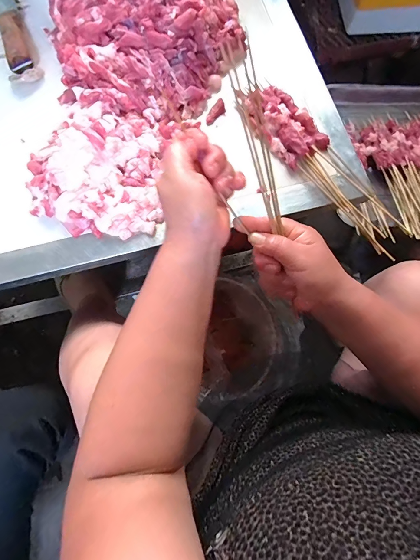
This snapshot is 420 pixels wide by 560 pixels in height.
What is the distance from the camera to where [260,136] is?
0.383m

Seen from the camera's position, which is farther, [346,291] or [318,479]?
[346,291]

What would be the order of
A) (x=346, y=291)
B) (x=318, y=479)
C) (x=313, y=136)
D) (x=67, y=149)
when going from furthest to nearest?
(x=313, y=136) → (x=67, y=149) → (x=346, y=291) → (x=318, y=479)

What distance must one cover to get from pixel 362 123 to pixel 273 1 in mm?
306

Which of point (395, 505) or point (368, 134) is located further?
point (368, 134)

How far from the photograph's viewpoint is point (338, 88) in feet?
2.001

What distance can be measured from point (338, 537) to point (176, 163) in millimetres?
289

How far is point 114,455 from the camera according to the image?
0.231 m

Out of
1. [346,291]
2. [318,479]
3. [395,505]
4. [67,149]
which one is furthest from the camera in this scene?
[67,149]

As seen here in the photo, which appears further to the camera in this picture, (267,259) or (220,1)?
(220,1)

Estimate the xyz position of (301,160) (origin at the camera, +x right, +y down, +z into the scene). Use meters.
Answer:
(0.119, -0.157, 0.373)

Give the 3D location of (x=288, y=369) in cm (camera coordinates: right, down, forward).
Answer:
(14.9, 16.6, 57.7)

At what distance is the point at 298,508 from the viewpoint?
22.4 cm

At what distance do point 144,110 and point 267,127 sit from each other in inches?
6.50

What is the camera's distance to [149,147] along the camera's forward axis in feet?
1.209

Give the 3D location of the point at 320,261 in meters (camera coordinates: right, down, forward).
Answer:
(0.114, -0.020, 0.304)

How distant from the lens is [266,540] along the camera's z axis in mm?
215

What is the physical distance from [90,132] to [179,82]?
0.465 feet

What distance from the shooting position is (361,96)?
61.5 cm

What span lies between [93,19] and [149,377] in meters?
0.443

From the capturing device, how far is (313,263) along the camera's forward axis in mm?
300

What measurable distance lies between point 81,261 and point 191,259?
0.173 m

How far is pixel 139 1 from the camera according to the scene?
354 mm
